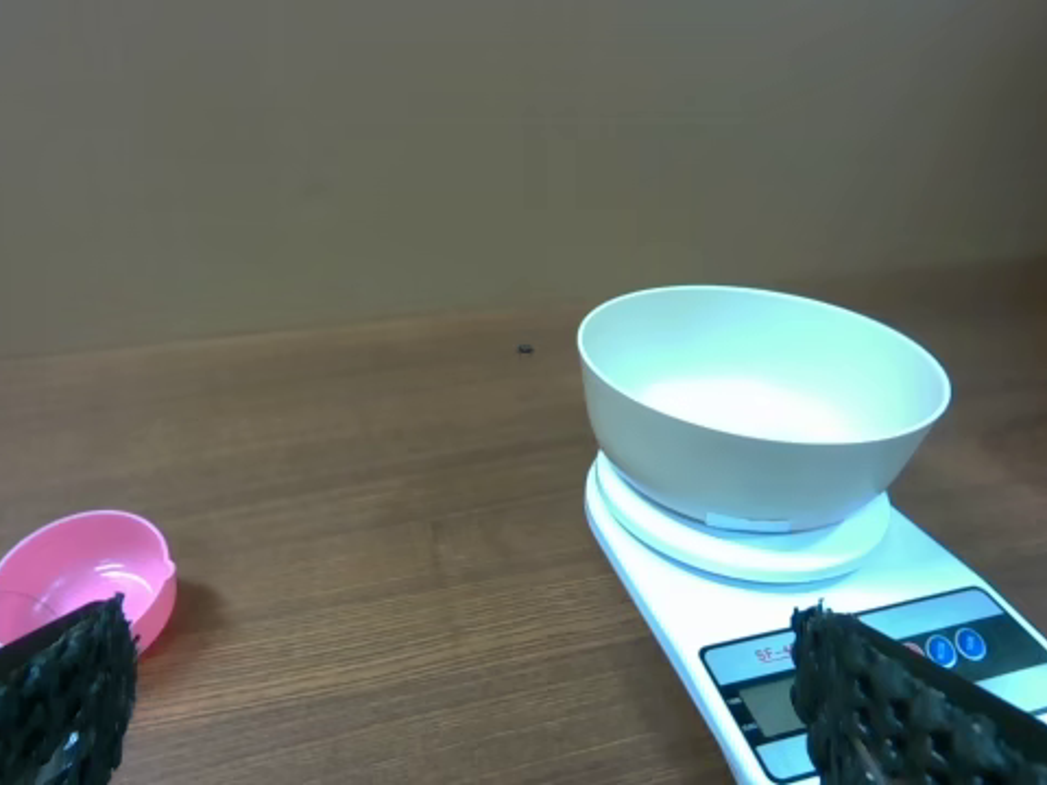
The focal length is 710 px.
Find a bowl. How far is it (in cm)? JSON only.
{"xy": [766, 402], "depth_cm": 40.7}
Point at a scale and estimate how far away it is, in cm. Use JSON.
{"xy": [718, 581], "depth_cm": 31.2}
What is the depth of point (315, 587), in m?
0.345
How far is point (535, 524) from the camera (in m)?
0.386
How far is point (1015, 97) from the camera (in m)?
0.676
